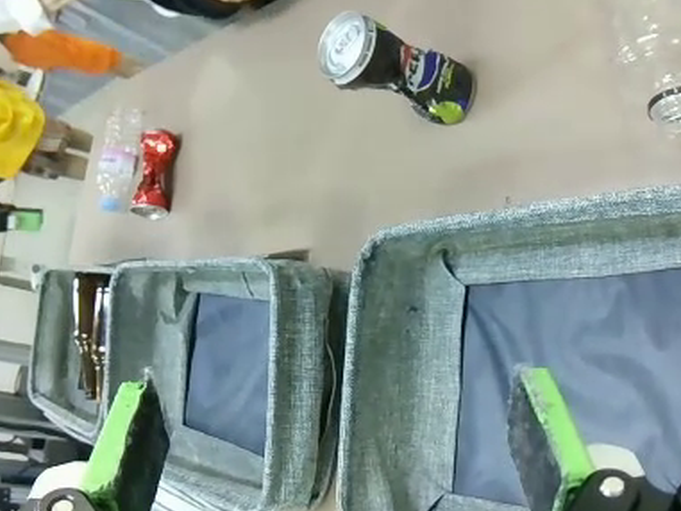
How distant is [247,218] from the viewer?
735 mm

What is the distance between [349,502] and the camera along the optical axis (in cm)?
43.6

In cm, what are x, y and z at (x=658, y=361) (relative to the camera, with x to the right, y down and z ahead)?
(19.8, 6.8, 36.9)

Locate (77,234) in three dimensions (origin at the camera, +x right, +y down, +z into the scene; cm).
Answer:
(-47.9, -3.4, 111.9)

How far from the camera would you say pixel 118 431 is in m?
0.121

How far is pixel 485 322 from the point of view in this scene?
47.1 centimetres

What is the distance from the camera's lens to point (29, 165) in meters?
2.479

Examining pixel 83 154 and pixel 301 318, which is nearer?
pixel 301 318

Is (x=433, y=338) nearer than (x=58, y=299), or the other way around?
(x=433, y=338)

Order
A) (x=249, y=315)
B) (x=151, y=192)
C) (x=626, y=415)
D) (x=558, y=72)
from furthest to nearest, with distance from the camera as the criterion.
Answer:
1. (x=151, y=192)
2. (x=249, y=315)
3. (x=558, y=72)
4. (x=626, y=415)

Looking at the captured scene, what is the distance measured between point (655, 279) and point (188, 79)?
2.411ft

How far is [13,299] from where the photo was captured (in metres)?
3.071

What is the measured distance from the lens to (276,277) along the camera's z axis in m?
0.519

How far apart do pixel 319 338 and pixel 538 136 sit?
0.240 meters

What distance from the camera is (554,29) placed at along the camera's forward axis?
1.571ft

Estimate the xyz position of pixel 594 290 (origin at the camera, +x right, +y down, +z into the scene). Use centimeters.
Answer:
(16.9, 2.4, 41.1)

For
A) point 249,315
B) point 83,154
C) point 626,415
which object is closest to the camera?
point 626,415

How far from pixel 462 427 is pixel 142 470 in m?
0.378

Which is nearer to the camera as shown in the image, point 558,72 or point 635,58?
point 635,58

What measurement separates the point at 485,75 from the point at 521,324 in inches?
8.37

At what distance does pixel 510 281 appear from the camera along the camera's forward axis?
1.507 feet

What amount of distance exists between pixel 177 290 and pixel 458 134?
15.29 inches

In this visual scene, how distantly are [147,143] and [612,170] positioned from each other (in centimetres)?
65.5
